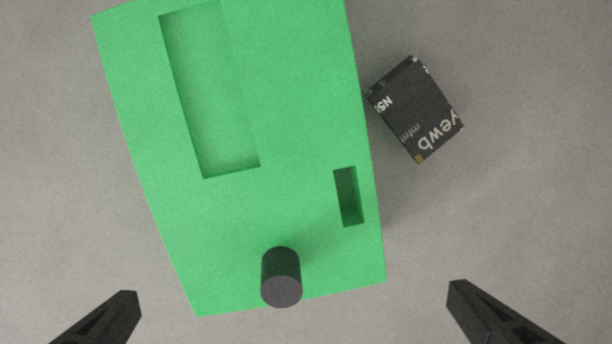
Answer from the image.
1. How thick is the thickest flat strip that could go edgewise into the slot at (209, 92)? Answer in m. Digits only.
0.03
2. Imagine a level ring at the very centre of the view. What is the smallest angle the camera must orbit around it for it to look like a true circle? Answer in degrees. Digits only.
22
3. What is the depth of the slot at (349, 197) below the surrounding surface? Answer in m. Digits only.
0.02
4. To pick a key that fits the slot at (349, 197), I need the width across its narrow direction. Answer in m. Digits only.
0.01
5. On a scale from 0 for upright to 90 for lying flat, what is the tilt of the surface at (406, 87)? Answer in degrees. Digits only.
90
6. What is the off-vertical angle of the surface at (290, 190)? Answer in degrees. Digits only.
90
